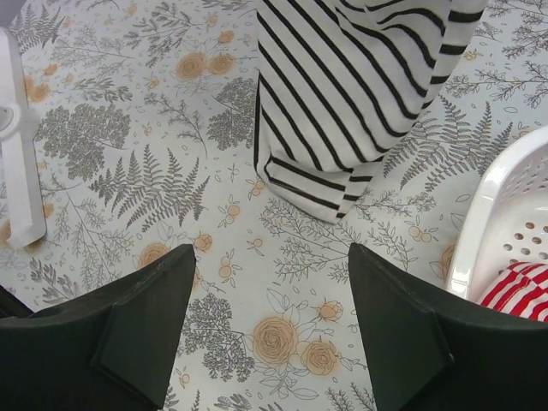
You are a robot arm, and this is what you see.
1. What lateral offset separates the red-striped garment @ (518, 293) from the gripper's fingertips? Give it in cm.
Roughly 16.5 cm to the right.
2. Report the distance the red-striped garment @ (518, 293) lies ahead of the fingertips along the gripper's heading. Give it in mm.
It's 20 mm.
